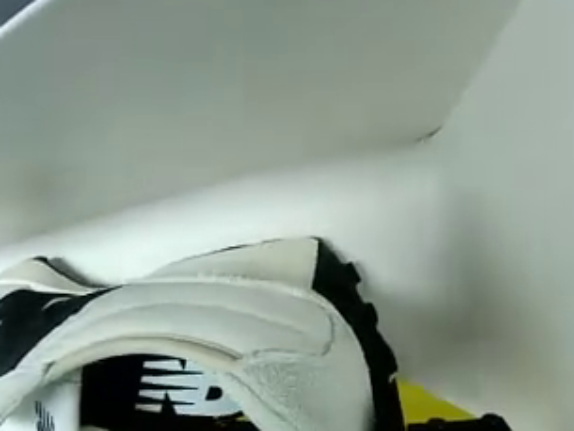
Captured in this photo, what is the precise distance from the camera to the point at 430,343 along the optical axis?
0.158 m

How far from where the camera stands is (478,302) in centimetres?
14.4

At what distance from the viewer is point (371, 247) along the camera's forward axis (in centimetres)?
16.5

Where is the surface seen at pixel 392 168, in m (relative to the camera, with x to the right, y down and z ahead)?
(0.044, -0.020, 0.163)

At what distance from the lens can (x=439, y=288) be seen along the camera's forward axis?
0.158 m

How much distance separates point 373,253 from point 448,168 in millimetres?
48

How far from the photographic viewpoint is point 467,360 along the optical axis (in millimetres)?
153

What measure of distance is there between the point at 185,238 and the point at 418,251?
4.22 inches

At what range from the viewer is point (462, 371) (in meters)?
0.154

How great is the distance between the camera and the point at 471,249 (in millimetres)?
142

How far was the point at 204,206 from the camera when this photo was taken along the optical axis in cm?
18.4

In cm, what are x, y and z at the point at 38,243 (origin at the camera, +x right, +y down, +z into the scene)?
(-15.5, 1.5, 21.0)

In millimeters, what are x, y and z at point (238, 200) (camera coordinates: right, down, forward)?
(-22, -7, 179)

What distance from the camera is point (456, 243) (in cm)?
15.5
